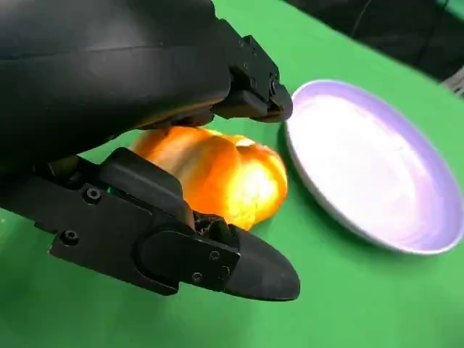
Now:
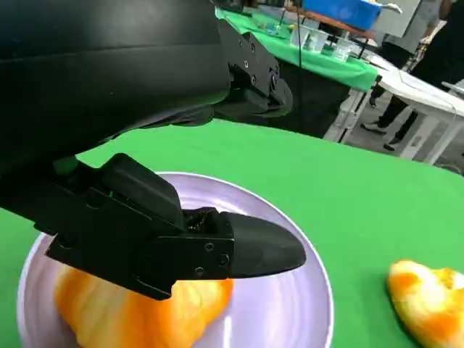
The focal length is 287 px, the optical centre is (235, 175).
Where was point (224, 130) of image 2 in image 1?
[373, 59]
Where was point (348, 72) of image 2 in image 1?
out of view
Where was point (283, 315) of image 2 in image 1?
[422, 212]
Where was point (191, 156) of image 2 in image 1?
[350, 76]
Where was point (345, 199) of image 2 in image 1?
out of view
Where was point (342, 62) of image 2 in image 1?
out of view
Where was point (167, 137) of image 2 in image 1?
[330, 53]
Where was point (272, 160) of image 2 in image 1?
[412, 99]
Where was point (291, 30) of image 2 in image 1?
out of view
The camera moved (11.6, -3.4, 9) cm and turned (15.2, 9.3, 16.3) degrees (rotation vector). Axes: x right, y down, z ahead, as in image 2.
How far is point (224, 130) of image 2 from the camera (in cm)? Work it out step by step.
Match in image 1: (373, 59)
Lens distortion: small
Corrected for the turn = (373, 59) rotated by (-15.2, -9.3, -16.3) degrees = (289, 121)
Shift in x = 289 - 224 = 65 px
Pixels from centre = 289 - 235 = 54 px
Depth = (focal length * move right - pixels from centre * move ahead) / shift = (287 * 11.6 - 54 * 9) / 65 = (3329.2 - 486) / 65 = 2843.2 / 65 = 43.7 cm
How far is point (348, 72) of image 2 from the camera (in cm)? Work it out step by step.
Match in image 1: out of view, so can't triangulate
Depth by eye ≈ 88.3 cm
